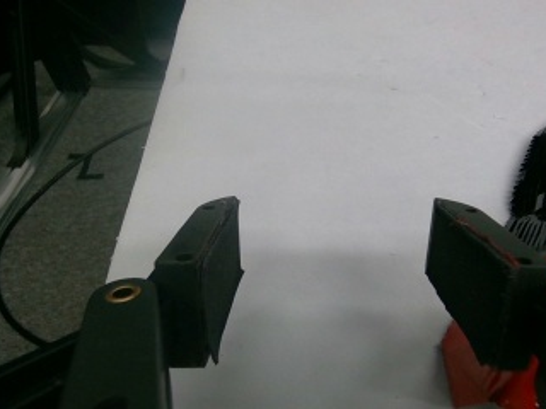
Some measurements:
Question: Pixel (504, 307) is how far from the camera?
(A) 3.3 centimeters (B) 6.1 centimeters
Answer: B

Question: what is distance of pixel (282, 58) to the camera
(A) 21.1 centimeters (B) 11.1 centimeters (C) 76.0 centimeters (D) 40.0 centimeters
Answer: A

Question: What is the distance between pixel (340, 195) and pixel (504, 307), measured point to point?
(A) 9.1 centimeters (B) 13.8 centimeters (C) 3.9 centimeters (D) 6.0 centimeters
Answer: A

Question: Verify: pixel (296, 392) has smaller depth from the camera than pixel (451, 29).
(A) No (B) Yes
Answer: B

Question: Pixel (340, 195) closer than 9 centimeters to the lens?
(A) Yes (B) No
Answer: B

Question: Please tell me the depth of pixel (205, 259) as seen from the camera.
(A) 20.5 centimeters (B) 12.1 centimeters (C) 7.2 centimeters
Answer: C

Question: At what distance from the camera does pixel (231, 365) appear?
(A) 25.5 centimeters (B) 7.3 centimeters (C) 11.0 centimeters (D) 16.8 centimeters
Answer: C

